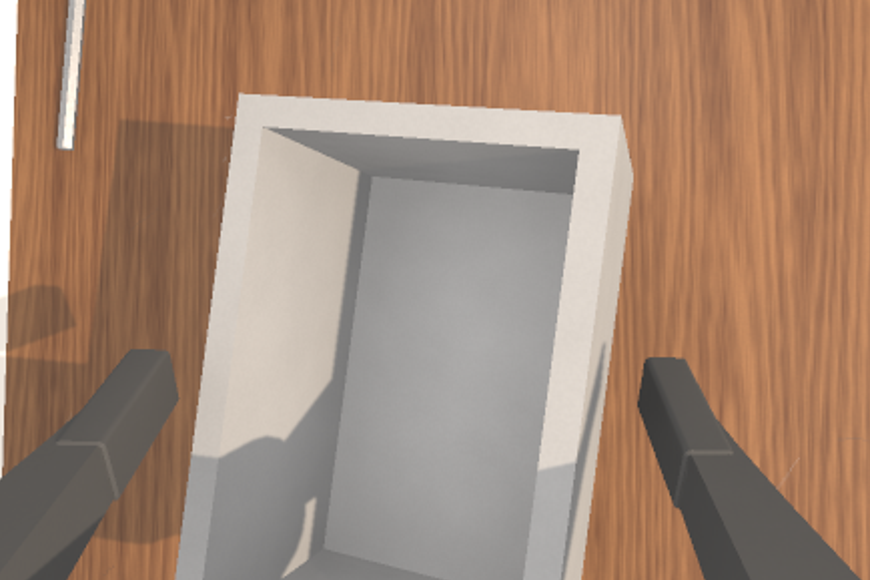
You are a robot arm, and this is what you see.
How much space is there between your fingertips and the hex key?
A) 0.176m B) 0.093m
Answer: A
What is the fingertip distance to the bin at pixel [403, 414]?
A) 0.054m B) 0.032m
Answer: A
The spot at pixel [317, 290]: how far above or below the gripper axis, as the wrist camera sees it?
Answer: Up: 0.001m
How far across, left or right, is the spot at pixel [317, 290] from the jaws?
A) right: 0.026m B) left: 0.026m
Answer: B
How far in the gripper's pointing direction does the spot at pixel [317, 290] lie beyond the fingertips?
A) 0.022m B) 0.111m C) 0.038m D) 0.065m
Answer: C
